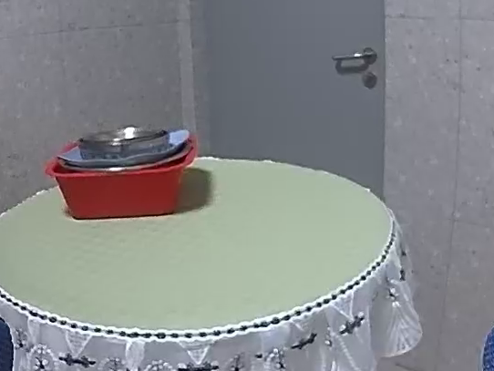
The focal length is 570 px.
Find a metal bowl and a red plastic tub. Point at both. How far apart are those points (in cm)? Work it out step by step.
Metal bowl: pixel (129, 141), depth ≈ 89.5 cm
Red plastic tub: pixel (144, 191), depth ≈ 86.4 cm
Gap in the image plane ≈ 8.3 cm
Depth gap = 89.5 - 86.4 = 3.1 cm
Total distance = sqrt(gap in the image plane^2 + depth gap^2) = sqrt(8.3^2 + 3.1^2) = 8.9 cm
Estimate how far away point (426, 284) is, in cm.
179.6
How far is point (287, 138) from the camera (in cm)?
216.5
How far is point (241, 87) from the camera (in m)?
2.285
